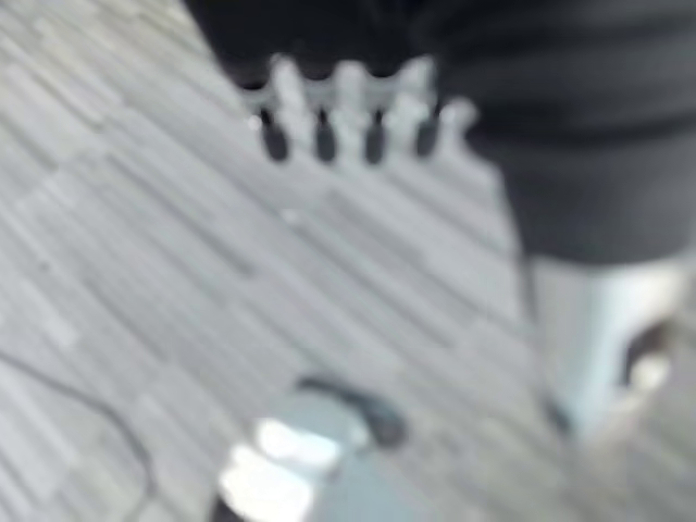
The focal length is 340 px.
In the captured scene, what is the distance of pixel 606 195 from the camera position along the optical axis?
0.103m

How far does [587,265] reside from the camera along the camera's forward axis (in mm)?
123

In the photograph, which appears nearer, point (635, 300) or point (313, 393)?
point (635, 300)

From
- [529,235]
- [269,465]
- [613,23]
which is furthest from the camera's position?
[269,465]

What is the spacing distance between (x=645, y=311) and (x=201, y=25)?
196 mm

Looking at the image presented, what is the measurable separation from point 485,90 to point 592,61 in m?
0.027

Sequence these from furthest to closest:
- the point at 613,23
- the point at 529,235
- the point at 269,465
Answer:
1. the point at 269,465
2. the point at 529,235
3. the point at 613,23

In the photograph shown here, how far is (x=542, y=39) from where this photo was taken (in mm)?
83

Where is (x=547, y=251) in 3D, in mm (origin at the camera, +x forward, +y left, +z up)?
(129, -72, 11)

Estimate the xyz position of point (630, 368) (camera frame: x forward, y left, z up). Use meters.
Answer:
(0.157, -0.126, -0.040)

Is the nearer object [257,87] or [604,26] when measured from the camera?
[604,26]

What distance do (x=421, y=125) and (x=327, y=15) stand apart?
0.238 feet

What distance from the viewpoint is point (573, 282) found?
0.131 meters

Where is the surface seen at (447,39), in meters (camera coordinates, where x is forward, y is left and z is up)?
(0.100, -0.027, 0.070)

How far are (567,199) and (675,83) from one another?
0.036 m

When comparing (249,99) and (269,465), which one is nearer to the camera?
(249,99)

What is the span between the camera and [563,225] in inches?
4.58

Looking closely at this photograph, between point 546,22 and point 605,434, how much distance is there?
0.813 feet

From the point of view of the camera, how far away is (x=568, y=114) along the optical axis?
0.302 feet

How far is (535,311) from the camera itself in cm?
15.6

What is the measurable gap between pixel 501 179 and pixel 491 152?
0.014 m

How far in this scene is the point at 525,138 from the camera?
101mm

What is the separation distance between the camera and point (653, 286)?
0.129m
